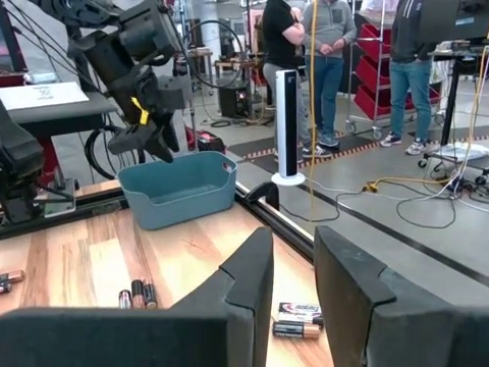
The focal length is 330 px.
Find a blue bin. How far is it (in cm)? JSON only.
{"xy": [179, 190], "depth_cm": 68.6}
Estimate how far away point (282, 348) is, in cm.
33.6
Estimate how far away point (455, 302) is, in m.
1.496
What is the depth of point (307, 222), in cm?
222.4
